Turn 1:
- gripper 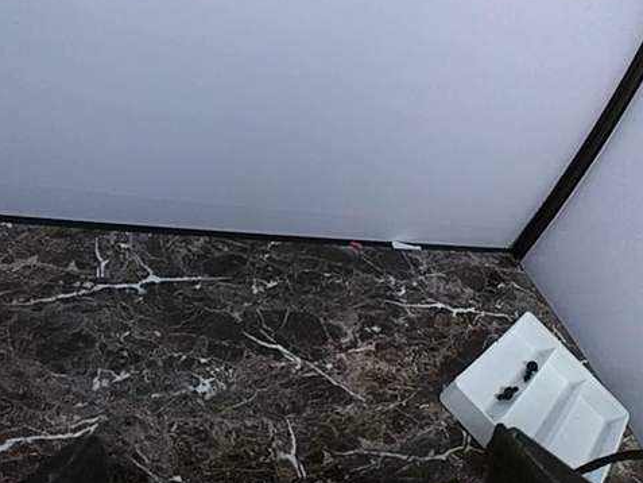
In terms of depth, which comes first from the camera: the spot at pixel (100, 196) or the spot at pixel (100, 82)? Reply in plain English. the spot at pixel (100, 82)
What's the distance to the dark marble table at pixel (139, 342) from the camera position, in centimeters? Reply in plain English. The camera is 48.1cm from the dark marble table at pixel (139, 342).
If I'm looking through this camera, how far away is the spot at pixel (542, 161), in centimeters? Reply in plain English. Roughly 84.8cm.
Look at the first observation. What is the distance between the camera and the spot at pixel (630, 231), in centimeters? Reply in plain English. Its depth is about 78.2cm.
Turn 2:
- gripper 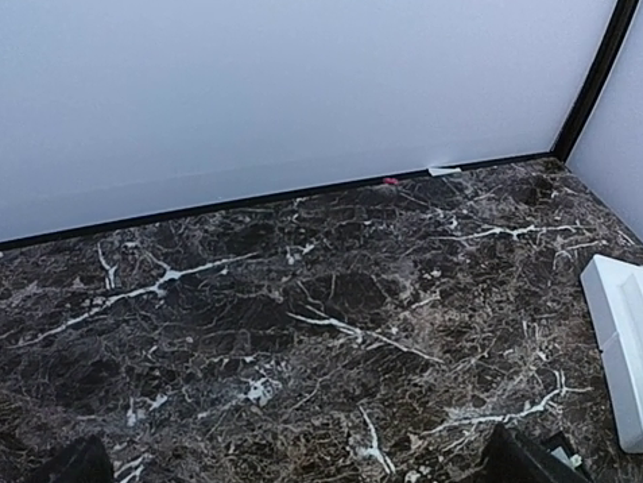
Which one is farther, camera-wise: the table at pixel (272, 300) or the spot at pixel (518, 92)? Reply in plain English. I'd go with the spot at pixel (518, 92).
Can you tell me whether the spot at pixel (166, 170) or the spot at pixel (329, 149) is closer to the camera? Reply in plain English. The spot at pixel (166, 170).
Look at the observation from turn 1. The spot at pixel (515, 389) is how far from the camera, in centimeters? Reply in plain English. Somewhere near 62.8cm.
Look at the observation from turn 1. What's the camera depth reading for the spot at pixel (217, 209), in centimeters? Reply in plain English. Roughly 67.0cm from the viewpoint.
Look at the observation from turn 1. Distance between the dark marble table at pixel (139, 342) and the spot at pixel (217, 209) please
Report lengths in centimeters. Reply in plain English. The distance is about 25.2cm.
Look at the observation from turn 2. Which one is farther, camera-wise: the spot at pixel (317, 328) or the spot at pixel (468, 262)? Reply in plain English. The spot at pixel (468, 262).
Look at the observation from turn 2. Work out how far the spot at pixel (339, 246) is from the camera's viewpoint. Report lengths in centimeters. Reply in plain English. Roughly 56.0cm from the viewpoint.
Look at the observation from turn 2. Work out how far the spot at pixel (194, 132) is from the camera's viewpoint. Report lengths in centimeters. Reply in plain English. Close to 51.2cm.
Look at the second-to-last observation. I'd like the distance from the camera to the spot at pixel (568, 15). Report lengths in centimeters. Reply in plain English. It's roughly 62.3cm from the lens.
